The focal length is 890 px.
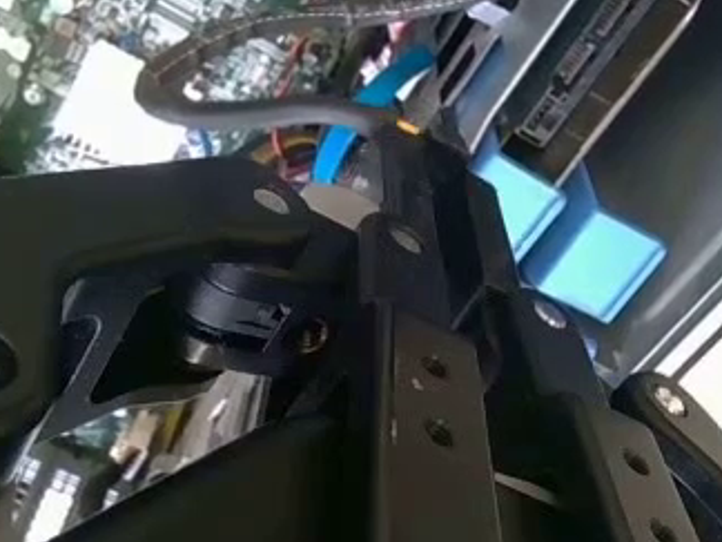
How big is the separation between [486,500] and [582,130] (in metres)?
0.14

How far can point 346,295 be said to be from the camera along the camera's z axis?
0.11 metres

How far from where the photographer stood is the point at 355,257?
11.7cm

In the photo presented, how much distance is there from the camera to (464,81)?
0.24m

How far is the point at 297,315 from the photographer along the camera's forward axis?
0.376ft

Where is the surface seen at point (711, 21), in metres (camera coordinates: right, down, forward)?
(0.112, -0.080, 0.273)

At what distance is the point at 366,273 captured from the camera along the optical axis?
11.1cm

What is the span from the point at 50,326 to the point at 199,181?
3.6cm

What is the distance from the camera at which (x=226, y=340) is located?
11.3cm

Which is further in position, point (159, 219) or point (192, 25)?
point (192, 25)

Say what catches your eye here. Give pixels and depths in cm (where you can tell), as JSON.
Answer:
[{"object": "disk", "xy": [631, 34], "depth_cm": 18.8}, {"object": "black wire", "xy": [239, 39]}]

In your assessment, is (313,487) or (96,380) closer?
(313,487)

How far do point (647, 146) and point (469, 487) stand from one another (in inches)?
8.57

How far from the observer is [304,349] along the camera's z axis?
0.12 metres

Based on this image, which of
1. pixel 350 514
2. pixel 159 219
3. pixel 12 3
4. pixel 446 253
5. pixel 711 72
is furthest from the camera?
pixel 12 3

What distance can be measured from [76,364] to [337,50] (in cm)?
23.9

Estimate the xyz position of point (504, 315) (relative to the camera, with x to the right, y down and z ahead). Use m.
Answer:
(0.020, 0.006, 0.125)

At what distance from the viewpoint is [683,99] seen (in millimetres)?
268
